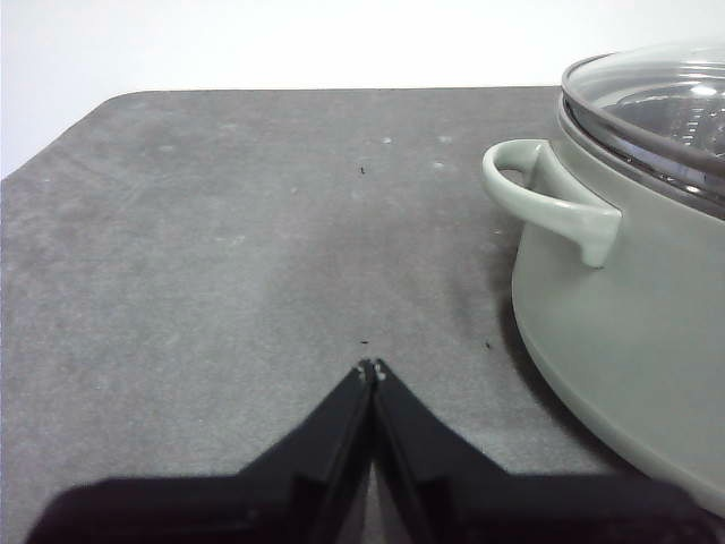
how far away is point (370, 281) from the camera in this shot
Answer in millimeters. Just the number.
353
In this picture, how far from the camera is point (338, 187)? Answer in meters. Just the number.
0.47
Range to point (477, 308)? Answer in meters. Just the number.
0.33
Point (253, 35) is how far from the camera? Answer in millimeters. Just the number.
697
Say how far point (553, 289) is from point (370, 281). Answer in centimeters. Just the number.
15
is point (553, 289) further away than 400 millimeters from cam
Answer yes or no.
No
